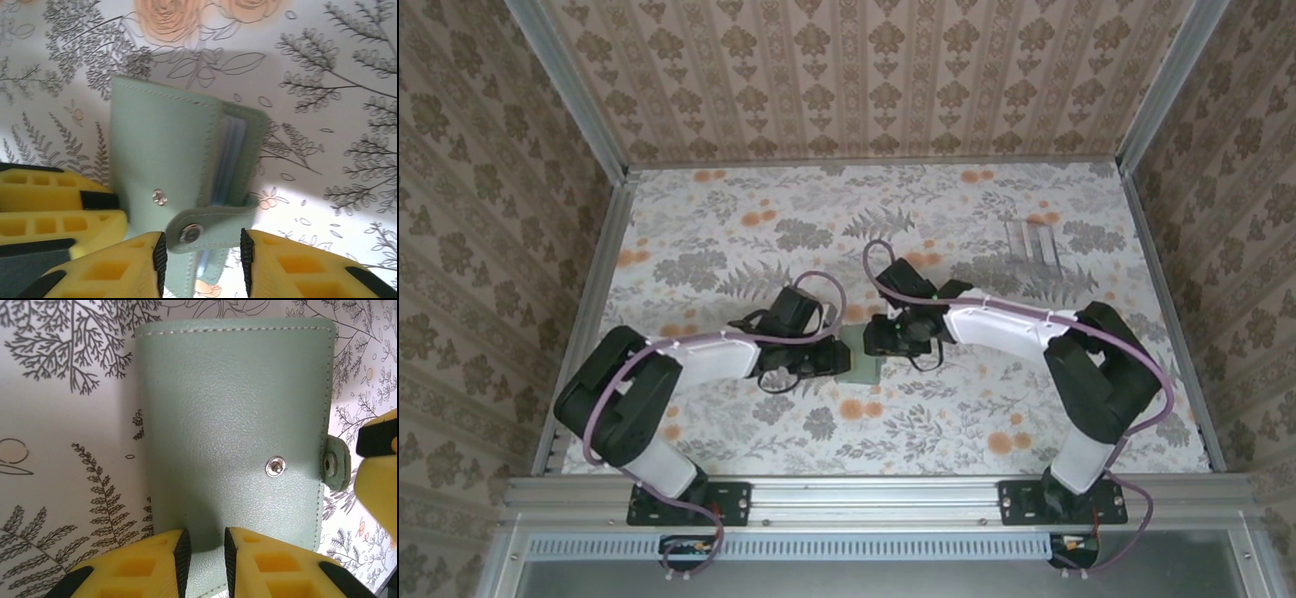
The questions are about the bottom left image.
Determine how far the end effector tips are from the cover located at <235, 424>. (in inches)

Distance is 1.8in.

